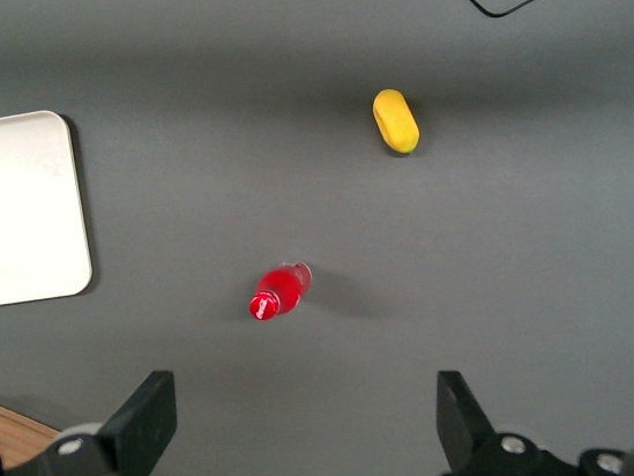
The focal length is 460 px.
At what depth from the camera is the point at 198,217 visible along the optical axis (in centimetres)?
66.0

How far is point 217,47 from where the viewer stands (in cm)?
64.3

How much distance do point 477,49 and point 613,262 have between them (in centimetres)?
33.9

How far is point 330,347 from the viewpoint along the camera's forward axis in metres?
0.653

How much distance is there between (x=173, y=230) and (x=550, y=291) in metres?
0.530

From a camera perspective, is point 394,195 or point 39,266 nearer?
point 394,195

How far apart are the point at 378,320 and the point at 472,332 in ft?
0.428

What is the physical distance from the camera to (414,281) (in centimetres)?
63.2

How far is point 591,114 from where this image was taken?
0.594m

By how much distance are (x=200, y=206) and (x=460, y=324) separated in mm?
400

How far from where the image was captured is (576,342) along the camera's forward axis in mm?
621

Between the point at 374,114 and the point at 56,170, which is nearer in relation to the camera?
the point at 374,114

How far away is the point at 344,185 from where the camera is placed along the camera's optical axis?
2.076 feet

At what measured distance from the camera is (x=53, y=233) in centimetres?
68.2

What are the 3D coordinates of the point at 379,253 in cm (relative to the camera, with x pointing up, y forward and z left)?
(-2.1, 63.4, -8.6)

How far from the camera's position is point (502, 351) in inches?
24.82

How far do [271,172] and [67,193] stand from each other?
29.9cm

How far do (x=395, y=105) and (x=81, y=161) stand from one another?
45.5cm

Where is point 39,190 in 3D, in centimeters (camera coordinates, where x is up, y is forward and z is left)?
(7.0, 67.9, 40.1)

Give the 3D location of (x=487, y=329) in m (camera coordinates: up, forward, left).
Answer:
(-0.126, 0.629, -0.235)
